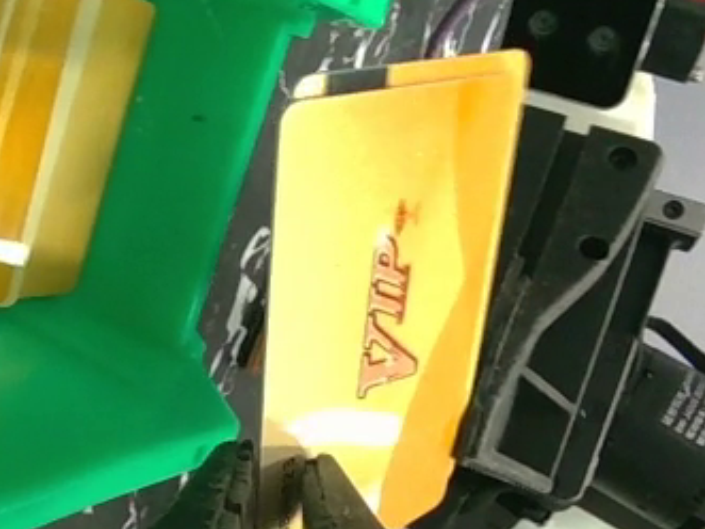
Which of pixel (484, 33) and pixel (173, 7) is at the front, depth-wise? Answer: pixel (173, 7)
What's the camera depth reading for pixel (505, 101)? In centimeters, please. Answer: ~15.8 centimetres
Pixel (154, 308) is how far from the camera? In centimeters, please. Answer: ~26.2 centimetres
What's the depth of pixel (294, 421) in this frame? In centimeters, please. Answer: ~13.7 centimetres
